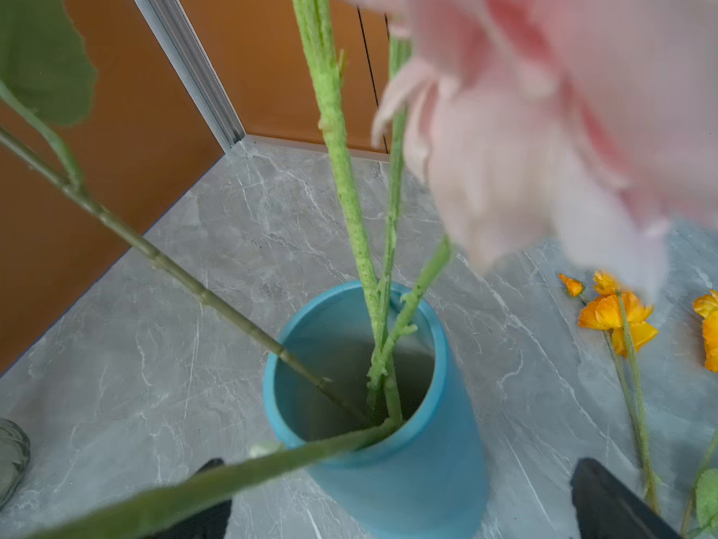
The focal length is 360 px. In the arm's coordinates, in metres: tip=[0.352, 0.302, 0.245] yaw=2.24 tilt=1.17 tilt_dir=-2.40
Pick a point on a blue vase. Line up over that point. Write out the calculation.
Blue vase: pixel (410, 485)
Going straight down, the gripper lands at: (433, 525)
Error right in the image ≈ -0.003 m
Error up in the image ≈ 0.006 m
Image right, in the arm's axes = (cos(yaw), sin(yaw)) = (cos(2.24), sin(2.24)) = (-0.620, 0.784)
Image up, in the arm's axes = (-sin(yaw), cos(yaw)) = (-0.784, -0.620)
Move = error right * image right + error up * image up = -0.003 * (-0.620, 0.784) + 0.006 * (-0.784, -0.620) = (-0.003, -0.006) m
New position = tip + move = (0.352, 0.302) + (-0.003, -0.006) = (0.349, 0.296) m
Distance to move = sqrt((-0.003)^2 + (-0.006)^2) = 0.007 m
Lined up before the move (within 0.02 m)? 0.007 < 0.02, so yes
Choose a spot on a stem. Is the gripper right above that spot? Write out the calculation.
Stem: pixel (628, 336)
Going straight down, the gripper lands at: (433, 525)
Error right in the image ≈ 0.170 m
Error up in the image ≈ 0.136 m
Image right, in the arm's axes = (cos(yaw), sin(yaw)) = (cos(2.24), sin(2.24)) = (-0.620, 0.784)
Image up, in the arm's axes = (-sin(yaw), cos(yaw)) = (-0.784, -0.620)
Move = error right * image right + error up * image up = 0.170 * (-0.620, 0.784) + 0.136 * (-0.784, -0.620) = (-0.212, 0.049) m
New position = tip + move = (0.352, 0.302) + (-0.212, 0.049) = (0.140, 0.351) m
Distance to move = sqrt((-0.212)^2 + 0.049^2) = 0.218 m
Lined up (within 0.02 m)? 0.218 >= 0.02, so no
